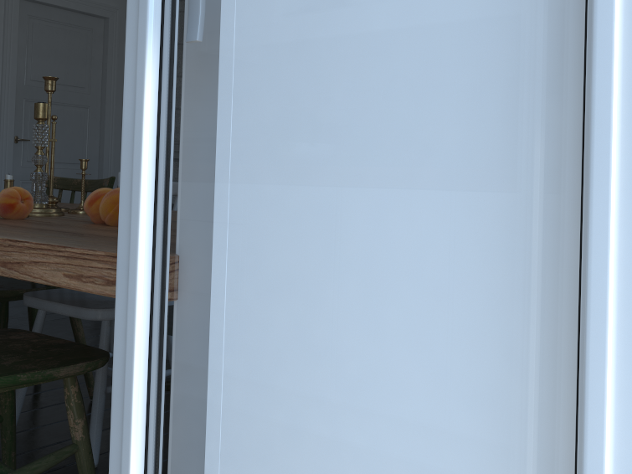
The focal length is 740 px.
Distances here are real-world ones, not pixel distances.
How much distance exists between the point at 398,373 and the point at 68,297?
14603 millimetres

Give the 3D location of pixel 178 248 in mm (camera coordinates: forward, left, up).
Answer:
(15400, 2855, -226)

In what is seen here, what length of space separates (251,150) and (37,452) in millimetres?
14054

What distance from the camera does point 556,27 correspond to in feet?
52.6

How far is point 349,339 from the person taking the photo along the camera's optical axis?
53.9ft

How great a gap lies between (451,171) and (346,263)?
3196 mm

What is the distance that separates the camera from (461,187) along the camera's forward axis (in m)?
16.8

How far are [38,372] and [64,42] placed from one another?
5.83 meters

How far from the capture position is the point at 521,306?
1657 centimetres

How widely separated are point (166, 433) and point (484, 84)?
395 inches

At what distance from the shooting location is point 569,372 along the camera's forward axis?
16.2 meters

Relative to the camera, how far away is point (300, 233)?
16.4m

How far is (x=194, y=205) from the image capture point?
15595 mm

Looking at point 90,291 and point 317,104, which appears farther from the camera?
point 317,104

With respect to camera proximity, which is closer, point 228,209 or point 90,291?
point 90,291

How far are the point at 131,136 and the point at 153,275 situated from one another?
0.51 feet

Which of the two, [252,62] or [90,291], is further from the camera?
[252,62]

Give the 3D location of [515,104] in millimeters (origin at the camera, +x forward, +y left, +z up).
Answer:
(16493, -4507, 2999)

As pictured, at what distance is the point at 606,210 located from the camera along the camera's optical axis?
493mm

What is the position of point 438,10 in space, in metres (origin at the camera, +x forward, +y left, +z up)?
(16.17, -2.75, 5.08)

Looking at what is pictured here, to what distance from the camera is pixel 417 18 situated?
1622 cm
